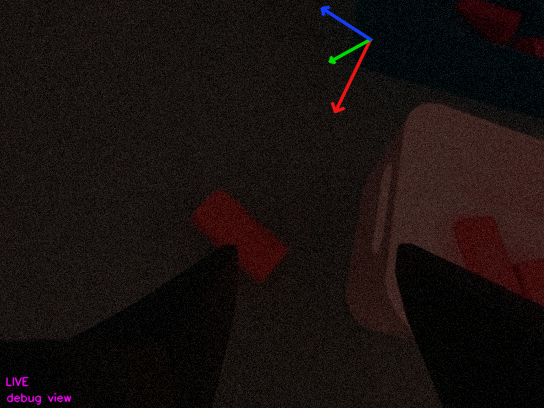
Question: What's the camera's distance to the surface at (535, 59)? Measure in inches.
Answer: 10.8 inches

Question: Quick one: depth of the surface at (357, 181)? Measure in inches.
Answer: 11.2 inches

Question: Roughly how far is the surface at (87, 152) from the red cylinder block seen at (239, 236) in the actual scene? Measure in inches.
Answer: 4.9 inches

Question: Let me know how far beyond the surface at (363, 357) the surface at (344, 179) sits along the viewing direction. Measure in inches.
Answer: 1.7 inches

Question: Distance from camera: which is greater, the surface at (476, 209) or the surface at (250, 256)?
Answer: The surface at (476, 209)

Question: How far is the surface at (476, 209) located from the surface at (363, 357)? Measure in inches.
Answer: 6.0 inches

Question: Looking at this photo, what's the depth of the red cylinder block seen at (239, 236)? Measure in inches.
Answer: 9.0 inches

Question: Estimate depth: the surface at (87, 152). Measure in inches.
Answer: 10.2 inches

